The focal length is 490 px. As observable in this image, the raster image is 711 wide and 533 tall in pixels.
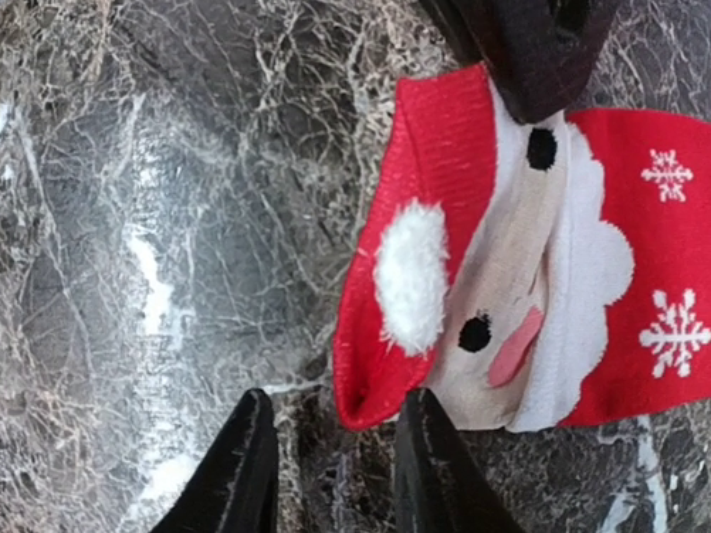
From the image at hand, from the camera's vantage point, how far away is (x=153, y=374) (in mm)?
110

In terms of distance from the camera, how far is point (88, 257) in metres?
0.110

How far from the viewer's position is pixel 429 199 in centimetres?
8.1

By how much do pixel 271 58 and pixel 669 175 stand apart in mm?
112

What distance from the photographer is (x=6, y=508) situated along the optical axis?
4.10 inches

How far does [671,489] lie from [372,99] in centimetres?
14.3

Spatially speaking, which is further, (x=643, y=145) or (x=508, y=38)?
(x=643, y=145)

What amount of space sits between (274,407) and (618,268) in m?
0.092

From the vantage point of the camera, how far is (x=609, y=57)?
0.121 m

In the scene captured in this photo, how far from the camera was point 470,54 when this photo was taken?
0.074 m

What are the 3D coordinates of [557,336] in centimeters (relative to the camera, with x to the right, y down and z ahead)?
(4.7, 1.7, 10.7)

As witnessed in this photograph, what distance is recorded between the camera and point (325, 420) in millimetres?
112

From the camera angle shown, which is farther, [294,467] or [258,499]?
[294,467]

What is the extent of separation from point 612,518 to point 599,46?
123 mm

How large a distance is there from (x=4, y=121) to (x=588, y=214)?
0.526 ft

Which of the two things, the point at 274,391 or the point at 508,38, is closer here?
the point at 508,38

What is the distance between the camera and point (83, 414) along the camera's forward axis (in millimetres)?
108

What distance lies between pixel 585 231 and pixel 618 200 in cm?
1.5

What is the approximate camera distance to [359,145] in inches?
4.54

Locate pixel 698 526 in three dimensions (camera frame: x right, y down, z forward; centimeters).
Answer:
(11.2, 8.6, 11.7)

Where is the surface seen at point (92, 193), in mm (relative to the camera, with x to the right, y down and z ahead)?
(-67, -18, 111)
